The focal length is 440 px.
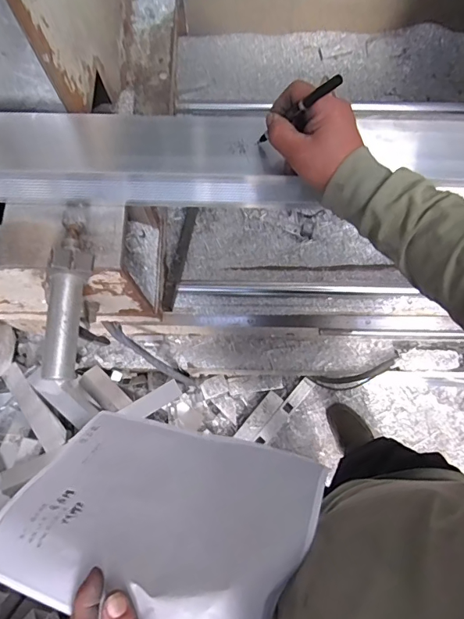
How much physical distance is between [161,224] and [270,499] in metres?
0.599

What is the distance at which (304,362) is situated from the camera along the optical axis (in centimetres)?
121.4

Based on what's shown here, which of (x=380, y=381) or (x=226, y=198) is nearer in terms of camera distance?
(x=226, y=198)

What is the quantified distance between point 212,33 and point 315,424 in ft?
4.720

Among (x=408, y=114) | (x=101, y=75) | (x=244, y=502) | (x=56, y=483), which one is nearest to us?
(x=244, y=502)

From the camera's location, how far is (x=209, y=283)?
0.945 metres

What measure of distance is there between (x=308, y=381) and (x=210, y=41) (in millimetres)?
1335

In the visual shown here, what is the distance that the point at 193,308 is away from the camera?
958 millimetres

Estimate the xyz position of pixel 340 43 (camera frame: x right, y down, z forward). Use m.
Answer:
(0.406, -0.990, 1.629)

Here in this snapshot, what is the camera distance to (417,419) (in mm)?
1376

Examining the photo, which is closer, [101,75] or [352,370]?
[101,75]

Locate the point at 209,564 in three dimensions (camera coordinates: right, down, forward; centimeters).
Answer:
(-1.9, 21.7, 37.2)

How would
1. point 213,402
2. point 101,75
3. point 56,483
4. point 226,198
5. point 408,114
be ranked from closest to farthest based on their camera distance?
point 56,483
point 226,198
point 101,75
point 408,114
point 213,402

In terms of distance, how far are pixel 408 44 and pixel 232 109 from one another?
3.358 ft

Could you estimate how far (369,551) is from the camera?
0.326 metres

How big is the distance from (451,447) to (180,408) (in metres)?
0.852

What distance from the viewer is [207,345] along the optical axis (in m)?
1.226

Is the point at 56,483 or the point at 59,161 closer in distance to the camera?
the point at 56,483

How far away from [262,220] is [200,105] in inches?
12.37

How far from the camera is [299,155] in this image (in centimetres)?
45.0

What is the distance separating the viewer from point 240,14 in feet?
5.154

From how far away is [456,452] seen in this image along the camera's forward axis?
1361 millimetres

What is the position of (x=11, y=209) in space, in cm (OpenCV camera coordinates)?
(-29.7, -13.4, 58.9)
